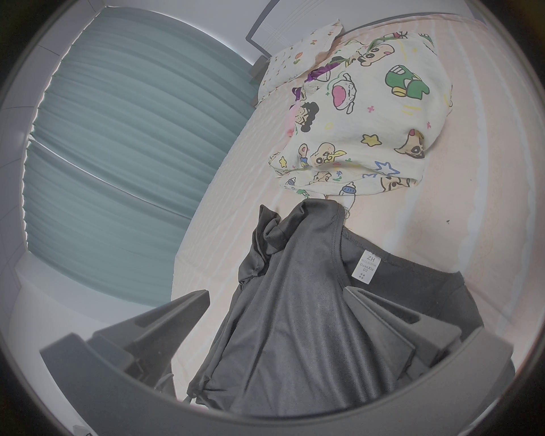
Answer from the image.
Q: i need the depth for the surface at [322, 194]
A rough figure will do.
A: ~21 centimeters
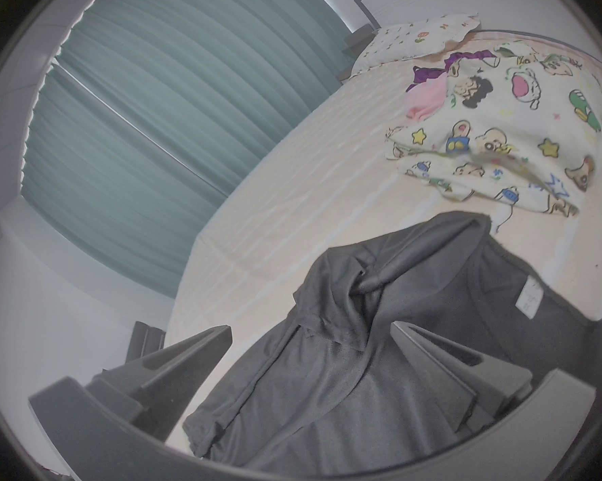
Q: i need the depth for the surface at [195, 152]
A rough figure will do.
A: ~115 centimeters
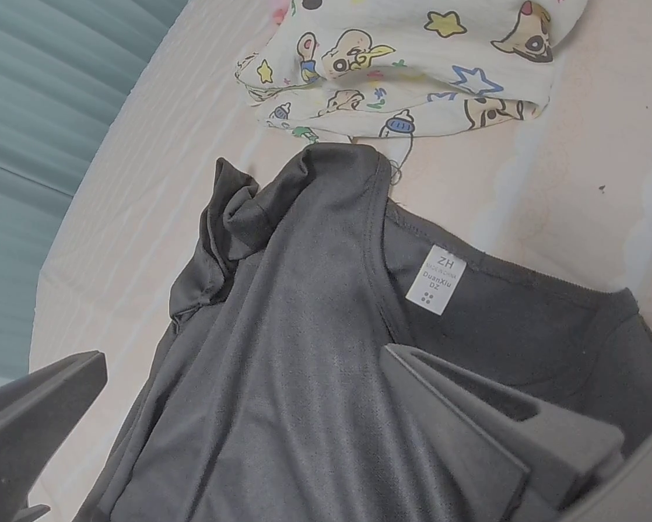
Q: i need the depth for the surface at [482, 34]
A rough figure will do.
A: ~13 centimeters
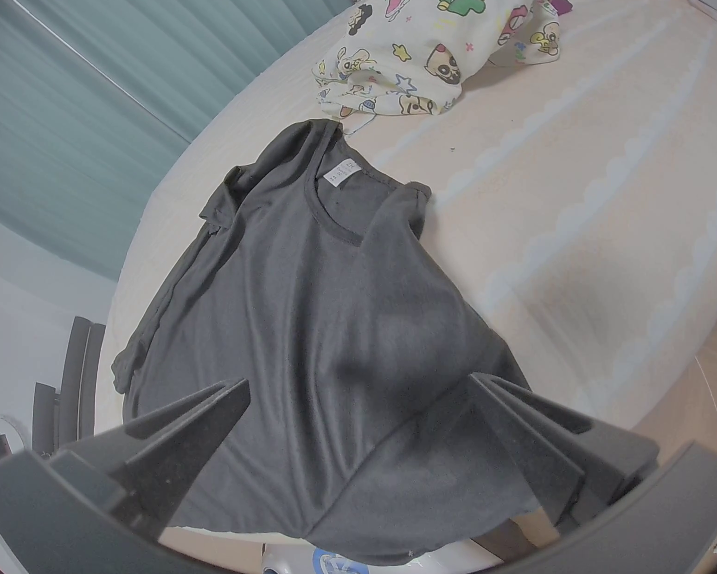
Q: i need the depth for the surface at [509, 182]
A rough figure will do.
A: ~14 centimeters
